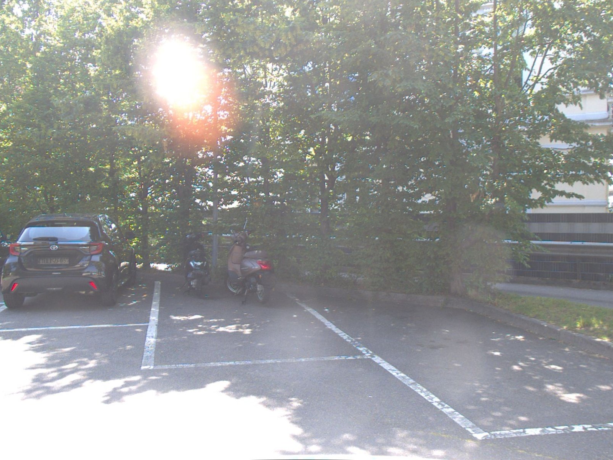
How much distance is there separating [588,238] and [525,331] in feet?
19.8

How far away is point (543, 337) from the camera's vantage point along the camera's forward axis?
7671 millimetres

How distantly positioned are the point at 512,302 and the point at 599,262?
16.0 feet

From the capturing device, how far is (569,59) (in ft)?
27.4

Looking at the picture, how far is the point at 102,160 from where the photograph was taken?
1528cm

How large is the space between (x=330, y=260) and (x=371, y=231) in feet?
3.23

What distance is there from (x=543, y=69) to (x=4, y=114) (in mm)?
14003

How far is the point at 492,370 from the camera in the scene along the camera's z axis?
6122mm

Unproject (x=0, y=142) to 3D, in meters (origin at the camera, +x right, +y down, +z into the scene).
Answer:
(-7.41, -2.03, 14.86)

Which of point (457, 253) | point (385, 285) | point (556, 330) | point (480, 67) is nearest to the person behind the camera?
point (556, 330)

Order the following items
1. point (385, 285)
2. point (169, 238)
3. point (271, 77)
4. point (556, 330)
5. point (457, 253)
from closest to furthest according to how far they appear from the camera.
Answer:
point (556, 330)
point (457, 253)
point (385, 285)
point (271, 77)
point (169, 238)

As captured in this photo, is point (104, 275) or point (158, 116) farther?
point (158, 116)

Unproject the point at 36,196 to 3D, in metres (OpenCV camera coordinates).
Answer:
(-7.08, -0.82, 16.12)

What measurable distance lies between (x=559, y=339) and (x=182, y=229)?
835cm

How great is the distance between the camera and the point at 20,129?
15.3 meters

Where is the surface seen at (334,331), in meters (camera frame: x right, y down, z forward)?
(0.37, 1.26, 8.07)

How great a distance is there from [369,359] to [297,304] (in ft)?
11.7

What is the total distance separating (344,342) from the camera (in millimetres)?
7456

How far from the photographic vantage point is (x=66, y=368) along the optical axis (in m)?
6.31

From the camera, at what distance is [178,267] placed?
1401 cm

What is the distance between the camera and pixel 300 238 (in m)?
12.2

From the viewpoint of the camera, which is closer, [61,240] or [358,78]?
[61,240]

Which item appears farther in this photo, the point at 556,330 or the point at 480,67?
the point at 480,67
